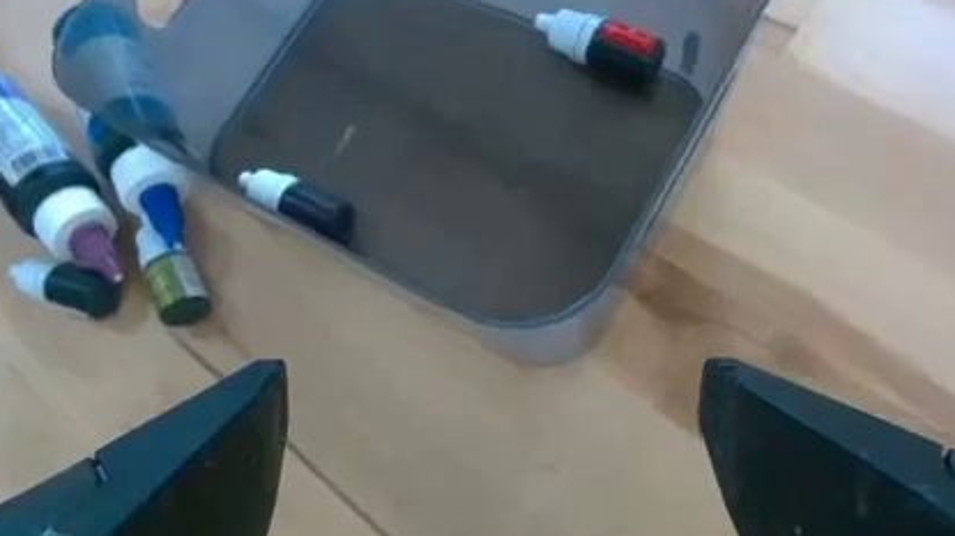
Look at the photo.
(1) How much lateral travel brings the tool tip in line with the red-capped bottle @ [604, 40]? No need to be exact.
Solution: 0.05m to the right
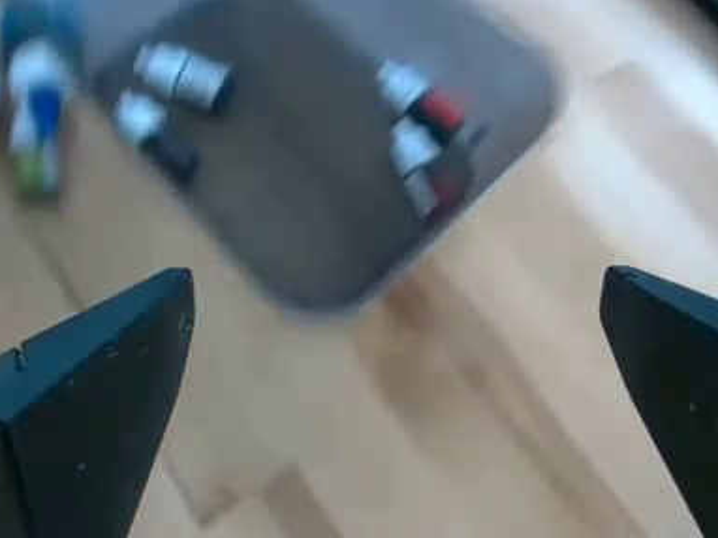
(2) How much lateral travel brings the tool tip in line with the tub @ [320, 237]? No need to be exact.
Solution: 0.03m to the left
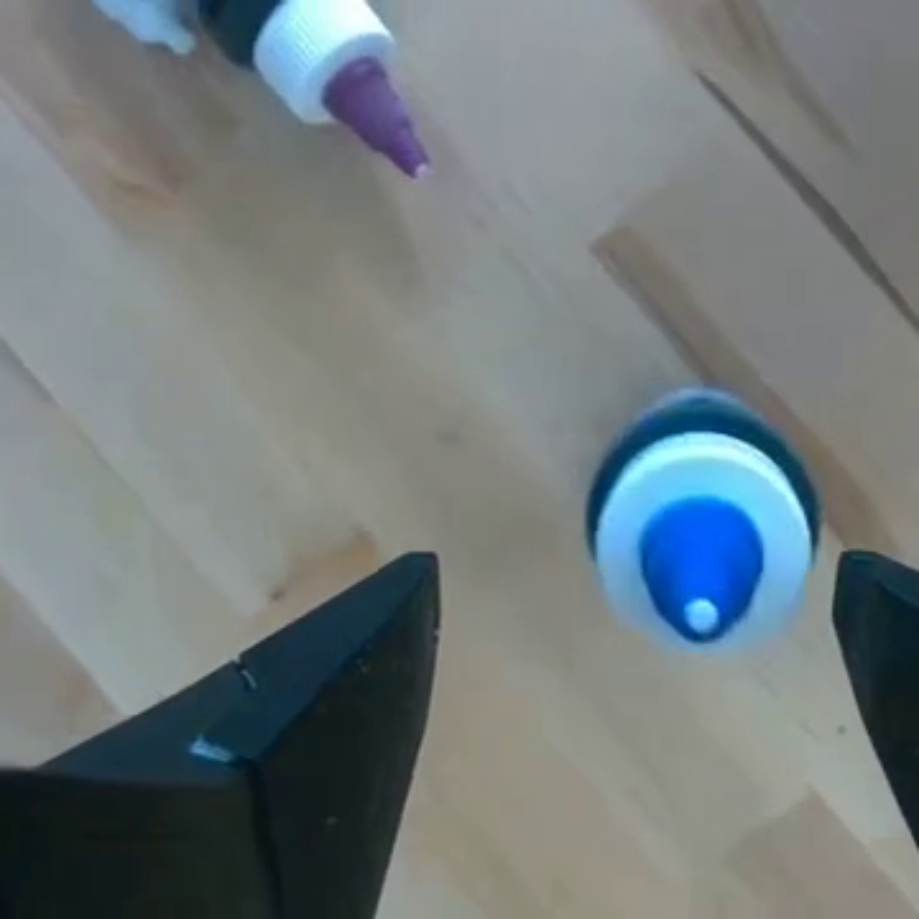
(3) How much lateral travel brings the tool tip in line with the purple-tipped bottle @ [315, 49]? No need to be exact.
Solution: 0.06m to the left
